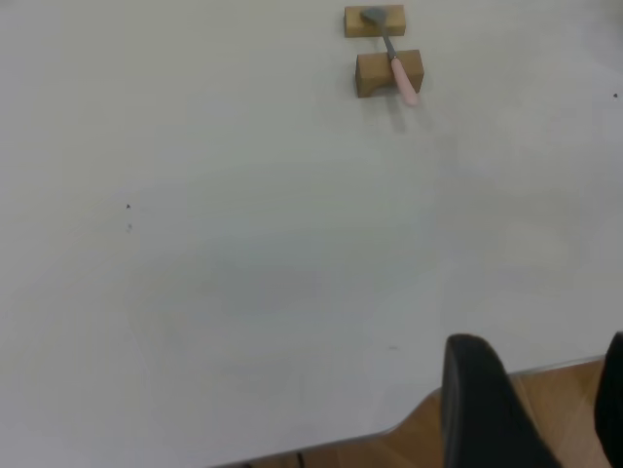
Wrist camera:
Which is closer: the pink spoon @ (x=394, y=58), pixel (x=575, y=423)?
the pink spoon @ (x=394, y=58)

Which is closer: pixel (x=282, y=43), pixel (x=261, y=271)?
pixel (x=261, y=271)

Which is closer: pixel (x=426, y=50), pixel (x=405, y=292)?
pixel (x=405, y=292)

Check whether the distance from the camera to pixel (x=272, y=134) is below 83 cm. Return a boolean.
true

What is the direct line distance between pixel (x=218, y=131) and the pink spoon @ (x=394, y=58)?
18.1 cm

